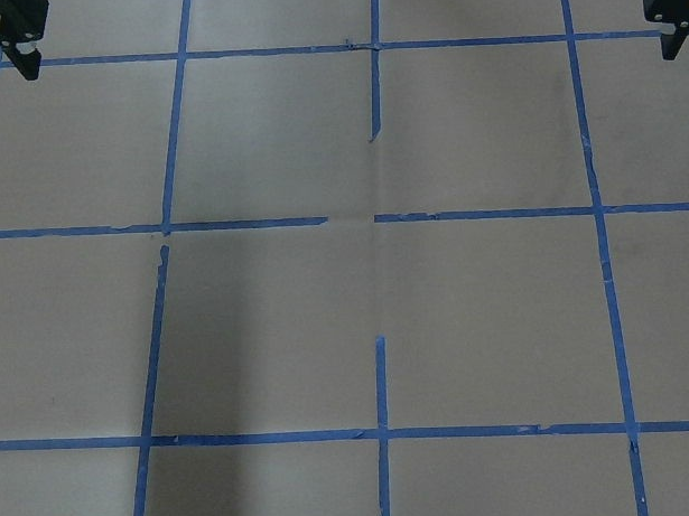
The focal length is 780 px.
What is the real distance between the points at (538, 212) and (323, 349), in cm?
28.3
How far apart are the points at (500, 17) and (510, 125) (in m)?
0.162
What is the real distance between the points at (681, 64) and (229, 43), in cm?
55.9
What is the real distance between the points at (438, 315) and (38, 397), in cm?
42.9
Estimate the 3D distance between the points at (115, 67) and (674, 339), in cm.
73.5
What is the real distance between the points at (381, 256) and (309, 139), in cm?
17.6
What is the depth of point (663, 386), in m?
0.790
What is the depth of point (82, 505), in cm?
77.3
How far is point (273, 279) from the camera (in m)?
0.863
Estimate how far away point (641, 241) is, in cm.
86.0
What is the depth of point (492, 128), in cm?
92.6
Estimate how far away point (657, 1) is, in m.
0.484
